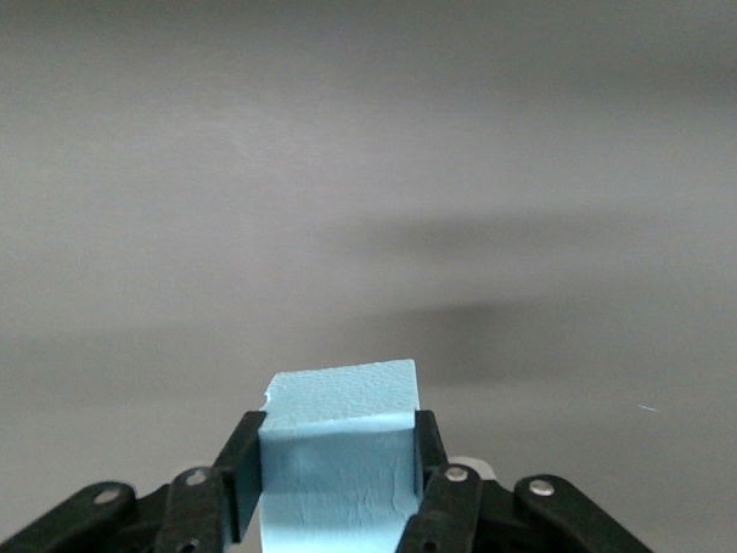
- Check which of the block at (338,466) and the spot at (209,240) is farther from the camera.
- The spot at (209,240).
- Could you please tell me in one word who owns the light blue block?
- Unknown
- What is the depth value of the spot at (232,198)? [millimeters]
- 369 millimeters.
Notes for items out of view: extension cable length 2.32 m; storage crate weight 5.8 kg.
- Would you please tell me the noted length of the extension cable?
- It is 2.32 m
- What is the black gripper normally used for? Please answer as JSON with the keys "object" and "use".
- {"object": "black gripper", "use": "grasping and holding objects"}
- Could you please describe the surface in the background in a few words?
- A plain, smooth grey surface
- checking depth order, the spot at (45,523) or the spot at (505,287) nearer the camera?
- The spot at (45,523).
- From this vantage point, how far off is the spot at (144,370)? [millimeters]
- 404 millimeters.
